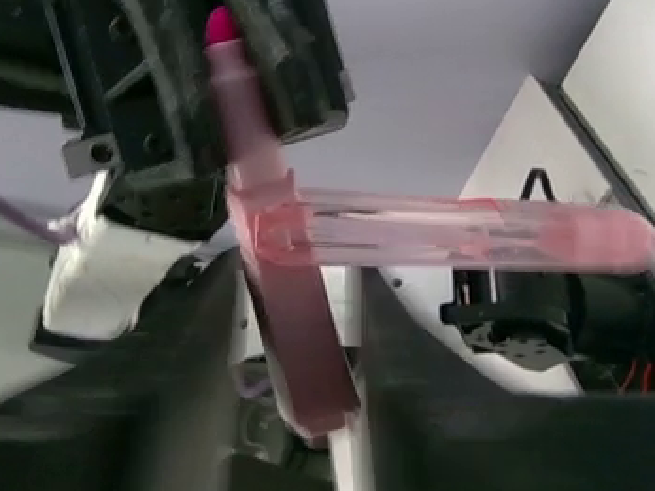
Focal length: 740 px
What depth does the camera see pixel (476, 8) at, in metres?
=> Approximately 0.675 m.
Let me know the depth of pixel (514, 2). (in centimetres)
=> It's about 67.3 cm away.
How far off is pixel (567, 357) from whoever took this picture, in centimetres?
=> The camera is 48.7 cm from pixel (567, 357).
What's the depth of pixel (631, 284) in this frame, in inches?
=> Pixel (631, 284) sits about 20.2 in away.
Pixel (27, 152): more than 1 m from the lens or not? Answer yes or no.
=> No.
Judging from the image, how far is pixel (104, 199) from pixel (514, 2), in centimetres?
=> Just about 47.5 cm.
